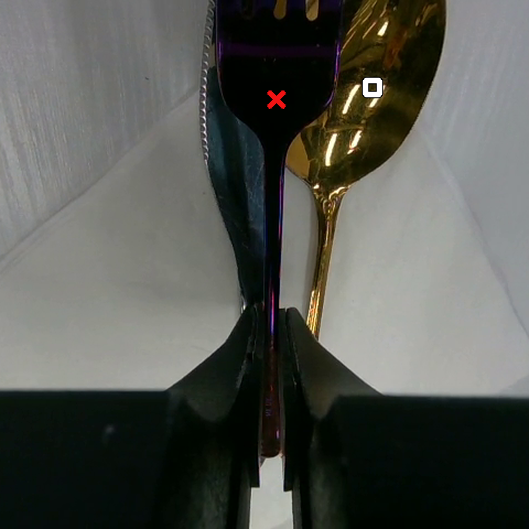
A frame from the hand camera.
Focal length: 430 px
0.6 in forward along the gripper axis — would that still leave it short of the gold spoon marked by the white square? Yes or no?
yes
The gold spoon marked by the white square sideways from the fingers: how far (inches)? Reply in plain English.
To line the gripper up with the gold spoon marked by the white square, it needs to move 1.1 in to the right.
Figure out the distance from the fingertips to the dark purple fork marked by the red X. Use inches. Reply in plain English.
The dark purple fork marked by the red X is located 3.0 in from the end effector's fingertips.
